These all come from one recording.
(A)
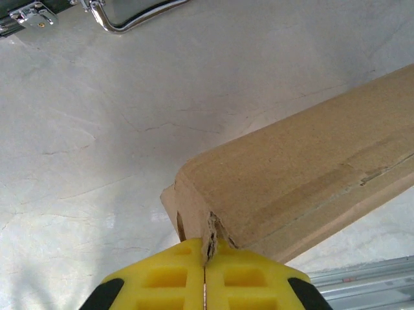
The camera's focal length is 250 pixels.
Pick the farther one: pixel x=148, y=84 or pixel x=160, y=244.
Pixel x=160, y=244

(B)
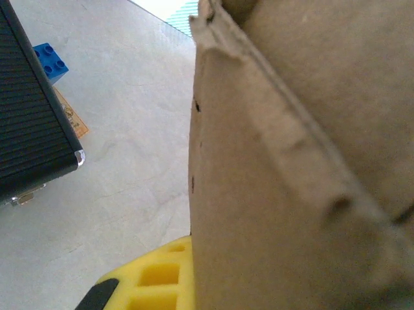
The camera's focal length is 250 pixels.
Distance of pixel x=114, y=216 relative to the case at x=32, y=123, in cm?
15.2 cm

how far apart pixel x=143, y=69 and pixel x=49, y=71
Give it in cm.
18.4 cm

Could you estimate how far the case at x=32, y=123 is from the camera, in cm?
19.9 cm

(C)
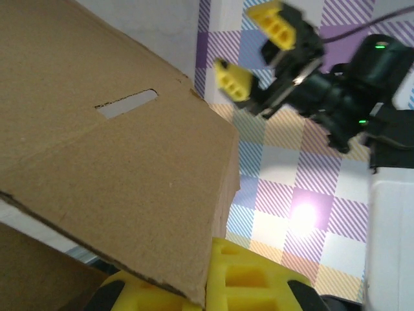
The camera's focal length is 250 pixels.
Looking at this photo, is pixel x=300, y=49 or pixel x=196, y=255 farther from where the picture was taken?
Pixel x=300, y=49

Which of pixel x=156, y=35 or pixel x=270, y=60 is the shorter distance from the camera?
Pixel x=270, y=60

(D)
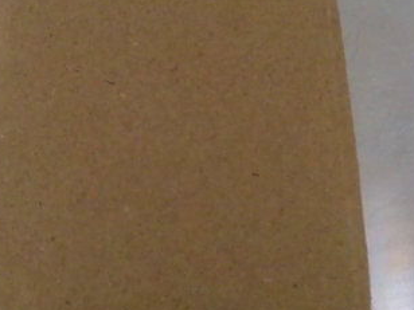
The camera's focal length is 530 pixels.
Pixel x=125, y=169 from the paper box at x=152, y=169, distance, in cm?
0.4 cm

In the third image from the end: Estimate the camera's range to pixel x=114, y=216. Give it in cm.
31.0 cm

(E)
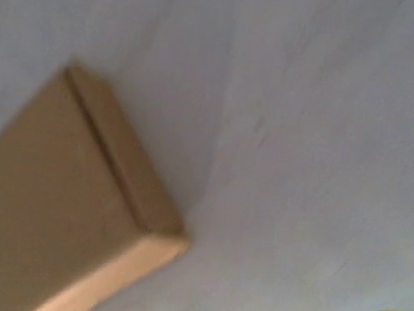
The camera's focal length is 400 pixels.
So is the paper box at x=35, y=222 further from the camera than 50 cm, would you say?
No

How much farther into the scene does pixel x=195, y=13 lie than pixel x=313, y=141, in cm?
4.8 cm

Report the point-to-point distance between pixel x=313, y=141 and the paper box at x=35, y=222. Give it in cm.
22.3 cm

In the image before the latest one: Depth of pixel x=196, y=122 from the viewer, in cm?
7.2 cm

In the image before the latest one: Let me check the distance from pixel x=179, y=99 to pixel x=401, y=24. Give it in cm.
10.5 cm

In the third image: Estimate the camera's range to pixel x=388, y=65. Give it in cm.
28.8 cm

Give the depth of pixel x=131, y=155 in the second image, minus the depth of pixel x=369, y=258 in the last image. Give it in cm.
8.9 cm

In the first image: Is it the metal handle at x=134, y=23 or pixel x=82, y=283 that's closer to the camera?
The metal handle at x=134, y=23

